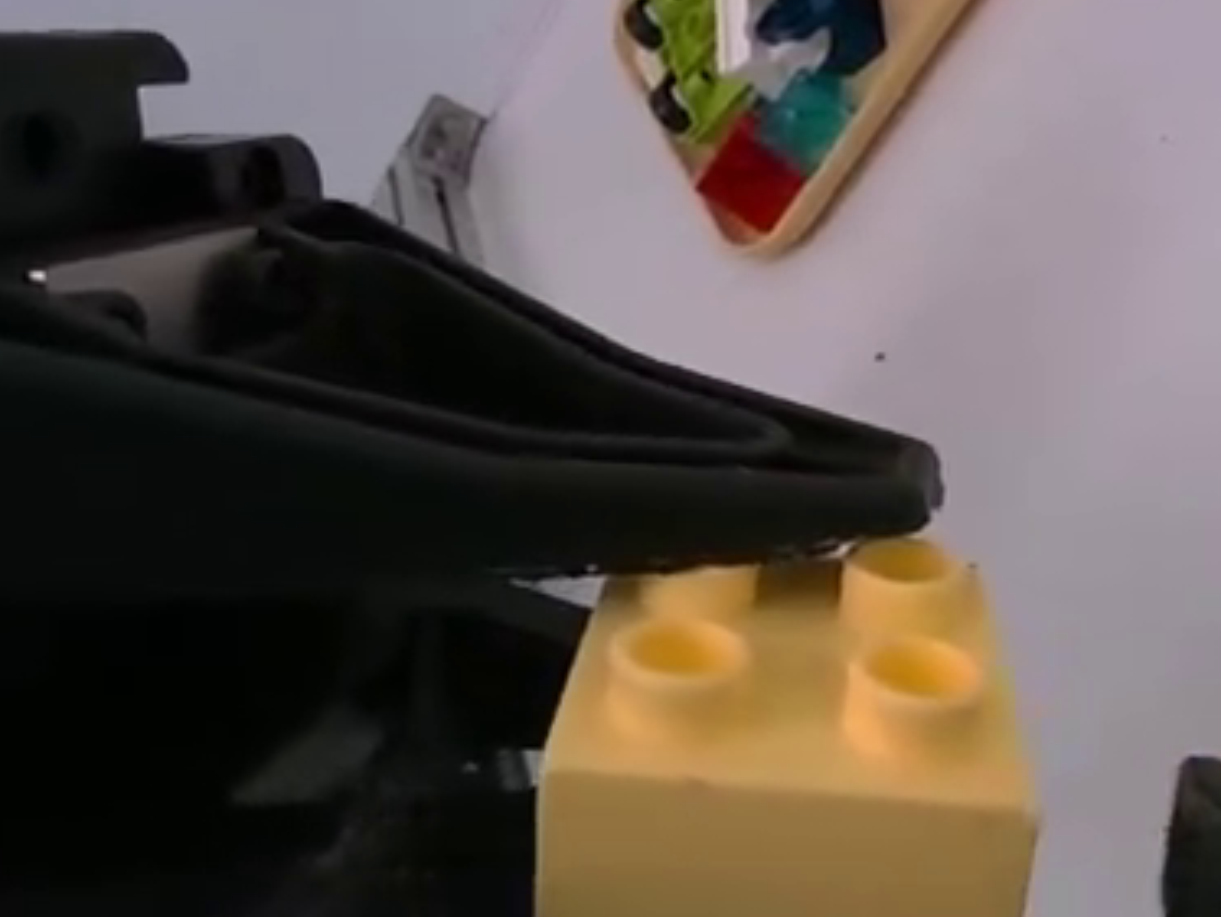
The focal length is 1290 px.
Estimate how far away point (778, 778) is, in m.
0.082
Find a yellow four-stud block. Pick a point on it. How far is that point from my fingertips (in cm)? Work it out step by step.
Where the fingertips would meet: pixel (793, 836), depth ≈ 9.5 cm
Yellow four-stud block: pixel (781, 902), depth ≈ 8.4 cm
Ahead = object depth - fingertip depth = 8.4 - 9.5 = -1.1 cm
Right of the fingertips ≈ -0.1 cm
Down from the fingertips ≈ 0.0 cm
Straight-line distance = sqrt(ahead^2 + right^2 + down^2) = sqrt((-1.1)^2 + (-0.1)^2 + 0.0^2) = 1.1 cm
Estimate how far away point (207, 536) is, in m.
0.093
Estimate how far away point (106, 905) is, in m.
0.099
